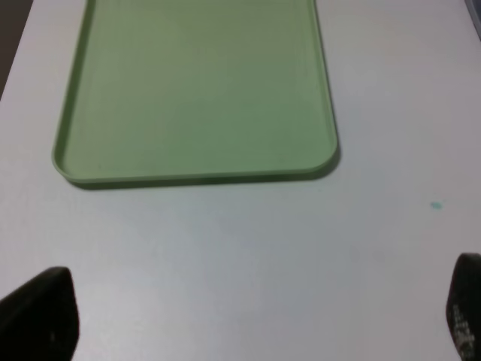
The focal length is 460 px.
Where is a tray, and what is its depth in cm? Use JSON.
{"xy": [196, 178], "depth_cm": 42.4}
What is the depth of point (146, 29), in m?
0.533
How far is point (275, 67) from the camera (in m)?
0.495
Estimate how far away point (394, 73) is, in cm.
48.7
